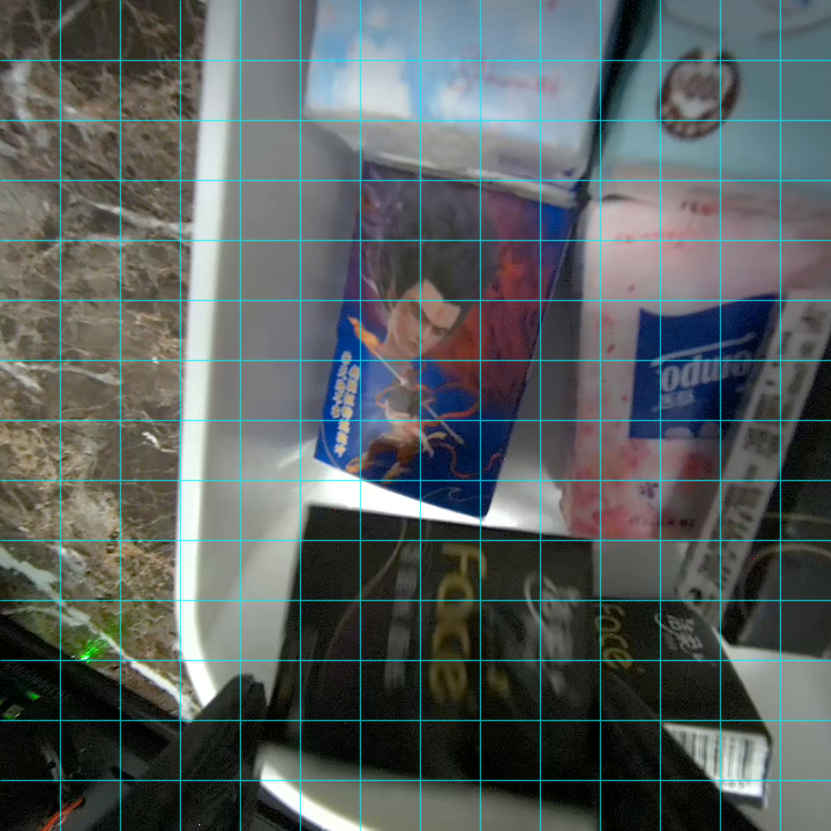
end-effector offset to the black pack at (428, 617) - Right by 0.001 m, up by 0.024 m, back by 0.004 m.
